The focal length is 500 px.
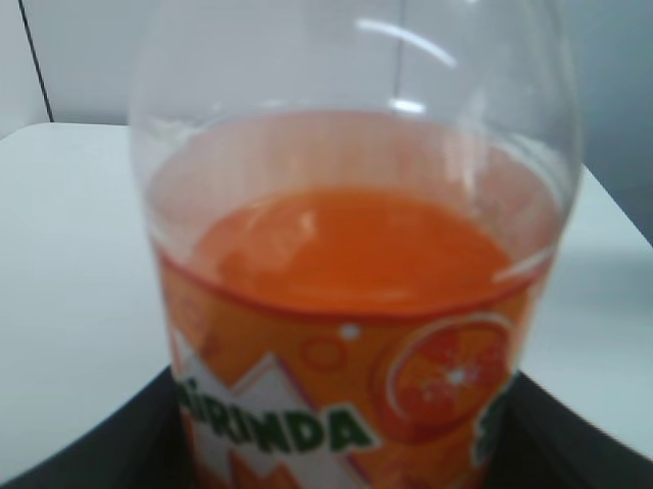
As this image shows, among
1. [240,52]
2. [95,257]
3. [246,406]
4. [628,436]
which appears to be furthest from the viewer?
[240,52]

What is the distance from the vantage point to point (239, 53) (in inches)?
16.06

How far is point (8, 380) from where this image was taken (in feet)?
0.74

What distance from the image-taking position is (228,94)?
42.6 centimetres

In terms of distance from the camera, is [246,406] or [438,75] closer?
[246,406]

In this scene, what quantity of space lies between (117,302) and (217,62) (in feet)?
0.75

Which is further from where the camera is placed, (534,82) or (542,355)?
(534,82)

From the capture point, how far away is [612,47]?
424 millimetres

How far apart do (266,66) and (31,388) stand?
29.1 centimetres

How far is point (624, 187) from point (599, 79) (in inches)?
4.37

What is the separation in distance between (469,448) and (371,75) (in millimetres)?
393

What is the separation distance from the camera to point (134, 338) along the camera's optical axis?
25.0 cm

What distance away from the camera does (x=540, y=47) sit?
42.8 cm

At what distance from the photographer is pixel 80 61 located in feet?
1.59

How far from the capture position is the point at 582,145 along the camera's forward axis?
1.529 feet

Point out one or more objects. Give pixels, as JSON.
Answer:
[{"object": "bottle", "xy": [352, 307]}]

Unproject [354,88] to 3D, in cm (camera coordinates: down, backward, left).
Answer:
(-12.0, -43.1, -2.4)

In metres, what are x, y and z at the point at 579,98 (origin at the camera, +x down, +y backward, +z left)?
(-0.114, -0.446, -0.222)
